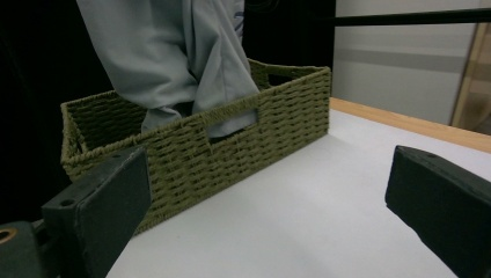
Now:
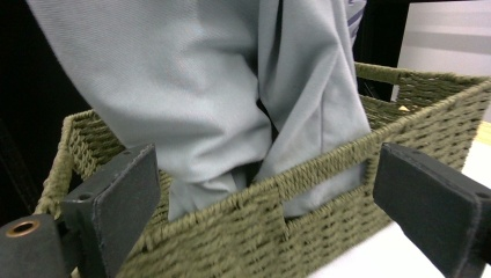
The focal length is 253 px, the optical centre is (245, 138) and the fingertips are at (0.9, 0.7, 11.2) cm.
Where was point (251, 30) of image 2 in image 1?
[181, 32]
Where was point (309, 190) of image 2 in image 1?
[220, 122]
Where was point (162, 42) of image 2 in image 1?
[138, 36]
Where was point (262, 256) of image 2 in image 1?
[197, 163]
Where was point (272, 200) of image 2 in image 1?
[199, 125]
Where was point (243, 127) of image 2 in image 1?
[181, 81]
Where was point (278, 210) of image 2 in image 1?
[203, 132]
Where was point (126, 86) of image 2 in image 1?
[122, 55]
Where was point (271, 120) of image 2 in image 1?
[197, 80]
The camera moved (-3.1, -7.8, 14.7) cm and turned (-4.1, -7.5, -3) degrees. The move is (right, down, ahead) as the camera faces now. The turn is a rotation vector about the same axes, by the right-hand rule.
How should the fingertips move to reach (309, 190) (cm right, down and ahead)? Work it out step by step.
Match in image 1: (220, 122)
Lens distortion: small
With the camera's turn undone = (220, 122) rotated by (4.1, 7.5, 3) degrees = (254, 103)
Parallax in y = 103 - 190 = -87 px
Pixels from centre = 103 - 138 = -35 px
Depth = (focal length · move down - pixels from centre · move ahead) / parallax = (253 · (-7.8) - (-35) · 14.7) / (-87) = (-1973.4 - (-514.5)) / (-87) = -1458.9 / (-87) = 16.8 cm
Right of the camera = (x - centre x) · depth / focal length = (309 - 245) · 16.8 / 253 = 4.2 cm
Down from the camera = (y - centre y) · depth / focal length = (190 - 138) · 16.8 / 253 = 3.5 cm
From the fingertips = (right, down, depth) - fingertips = (4.2, 3.5, 16.8) - (0.9, 0.7, 11.2) = (3.3, 2.8, 5.6) cm
Between the fingers? no
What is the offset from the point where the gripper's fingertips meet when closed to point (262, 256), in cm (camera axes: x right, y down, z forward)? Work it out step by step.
Match in image 1: (197, 163)
Lens distortion: small
With the camera's turn undone = (197, 163) rotated by (4.1, 7.5, 3) degrees = (230, 143)
Parallax in y = 143 - 256 = -113 px
Pixels from centre = 143 - 138 = 5 px
Depth = (focal length · move down - pixels from centre · move ahead) / parallax = (253 · (-7.8) - 5 · 14.7) / (-113) = (-1973.4 - 73.5) / (-113) = -2046.9 / (-113) = 18.1 cm
Right of the camera = (x - centre x) · depth / focal length = (262 - 245) · 18.1 / 253 = 1.2 cm
Down from the camera = (y - centre y) · depth / focal length = (256 - 138) · 18.1 / 253 = 8.4 cm
From the fingertips = (right, down, depth) - fingertips = (1.2, 8.4, 18.1) - (0.9, 0.7, 11.2) = (0.3, 7.7, 6.9) cm
Between the fingers? no
